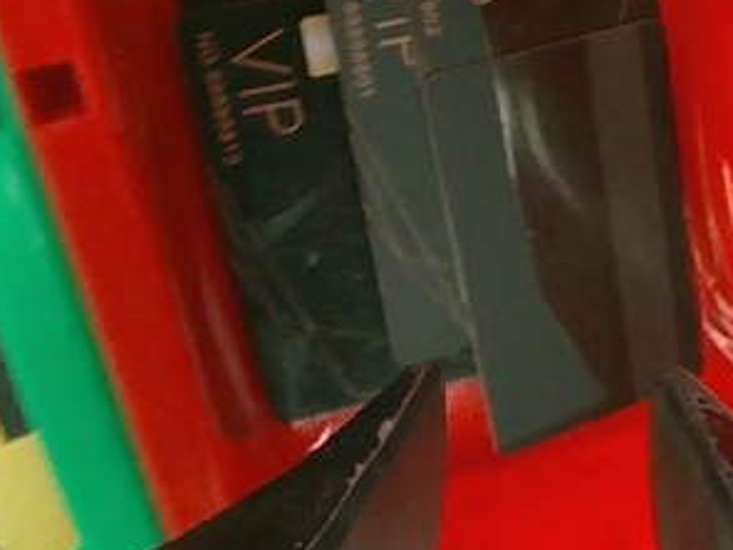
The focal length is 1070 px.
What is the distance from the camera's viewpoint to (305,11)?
0.668 feet

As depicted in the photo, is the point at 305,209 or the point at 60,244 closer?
the point at 60,244

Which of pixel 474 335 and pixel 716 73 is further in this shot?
pixel 474 335

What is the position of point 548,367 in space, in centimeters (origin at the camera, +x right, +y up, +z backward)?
(4.0, -2.0, -23.2)

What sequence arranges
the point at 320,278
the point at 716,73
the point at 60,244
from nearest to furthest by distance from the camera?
the point at 60,244 → the point at 716,73 → the point at 320,278

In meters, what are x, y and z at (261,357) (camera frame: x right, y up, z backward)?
(-0.020, -0.017, -0.225)

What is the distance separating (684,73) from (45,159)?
13.0 centimetres

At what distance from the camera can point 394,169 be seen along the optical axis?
214mm

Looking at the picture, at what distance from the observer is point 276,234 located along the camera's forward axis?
0.710 feet

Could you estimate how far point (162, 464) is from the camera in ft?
0.50

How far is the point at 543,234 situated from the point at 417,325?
0.03 metres

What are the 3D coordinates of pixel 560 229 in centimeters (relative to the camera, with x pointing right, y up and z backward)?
(4.1, 1.0, -22.4)

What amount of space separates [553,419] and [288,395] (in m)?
0.06

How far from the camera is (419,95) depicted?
209 millimetres

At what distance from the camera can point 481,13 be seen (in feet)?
0.68

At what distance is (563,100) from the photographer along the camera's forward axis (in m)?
0.21

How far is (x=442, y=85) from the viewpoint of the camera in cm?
20.9

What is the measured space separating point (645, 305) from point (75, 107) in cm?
14.0

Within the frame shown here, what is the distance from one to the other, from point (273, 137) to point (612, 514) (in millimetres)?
107

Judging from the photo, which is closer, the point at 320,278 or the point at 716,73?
the point at 716,73

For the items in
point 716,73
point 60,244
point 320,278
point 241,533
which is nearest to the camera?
point 241,533

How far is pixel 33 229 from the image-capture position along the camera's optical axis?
0.462 feet
